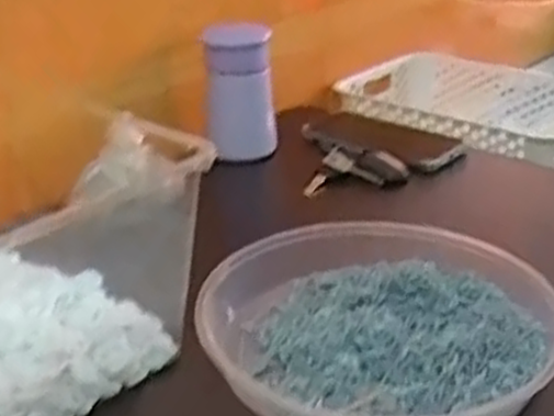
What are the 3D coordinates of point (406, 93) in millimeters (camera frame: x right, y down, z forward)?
(184, -162, 1226)

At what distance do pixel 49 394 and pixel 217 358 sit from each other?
3.81 inches

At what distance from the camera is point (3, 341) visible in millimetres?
512

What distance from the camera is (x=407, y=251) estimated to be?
0.658 meters

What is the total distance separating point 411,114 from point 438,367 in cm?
51.2

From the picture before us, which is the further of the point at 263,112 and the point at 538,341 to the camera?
the point at 263,112

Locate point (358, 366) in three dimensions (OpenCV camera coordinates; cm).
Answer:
(5.2, 10.0, 54.1)

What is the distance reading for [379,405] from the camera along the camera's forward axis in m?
0.510

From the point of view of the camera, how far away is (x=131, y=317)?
0.581m

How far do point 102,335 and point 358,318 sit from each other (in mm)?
169

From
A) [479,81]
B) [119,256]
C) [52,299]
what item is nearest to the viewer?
[52,299]

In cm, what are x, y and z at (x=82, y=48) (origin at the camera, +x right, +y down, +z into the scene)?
(-16.5, -13.5, 74.6)

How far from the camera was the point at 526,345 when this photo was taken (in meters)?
0.540

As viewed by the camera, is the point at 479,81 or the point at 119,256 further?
the point at 479,81

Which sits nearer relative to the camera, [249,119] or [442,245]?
[442,245]

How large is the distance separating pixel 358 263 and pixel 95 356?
231 millimetres

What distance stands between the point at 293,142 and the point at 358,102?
171 millimetres

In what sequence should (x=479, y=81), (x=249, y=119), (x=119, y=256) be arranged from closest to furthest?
(x=119, y=256) < (x=249, y=119) < (x=479, y=81)

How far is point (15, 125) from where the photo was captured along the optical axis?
2.339ft

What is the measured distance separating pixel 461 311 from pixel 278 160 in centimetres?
36.0

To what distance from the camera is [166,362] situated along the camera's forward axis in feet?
1.826

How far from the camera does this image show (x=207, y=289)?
55.0 centimetres

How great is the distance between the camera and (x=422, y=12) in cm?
150.6
